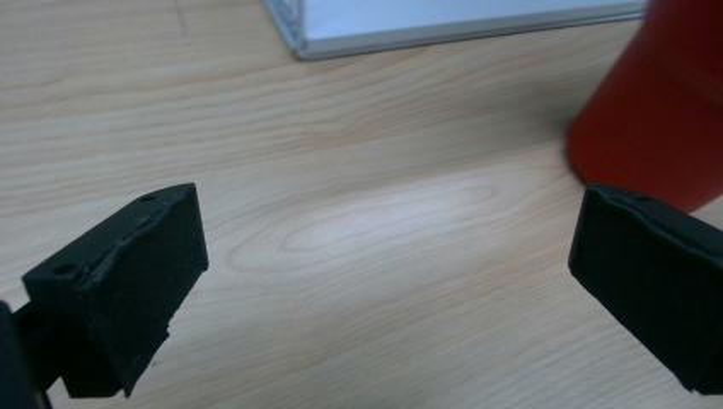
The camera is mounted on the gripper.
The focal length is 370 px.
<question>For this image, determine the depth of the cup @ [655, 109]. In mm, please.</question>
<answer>approximately 154 millimeters</answer>
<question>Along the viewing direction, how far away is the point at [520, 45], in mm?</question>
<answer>approximately 270 millimeters</answer>
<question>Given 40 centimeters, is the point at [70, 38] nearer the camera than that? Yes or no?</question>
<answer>yes</answer>
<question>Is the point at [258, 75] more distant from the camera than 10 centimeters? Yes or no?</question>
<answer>yes</answer>
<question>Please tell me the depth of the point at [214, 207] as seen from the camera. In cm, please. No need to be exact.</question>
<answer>approximately 17 centimeters</answer>
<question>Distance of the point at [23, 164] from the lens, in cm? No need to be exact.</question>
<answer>approximately 17 centimeters</answer>
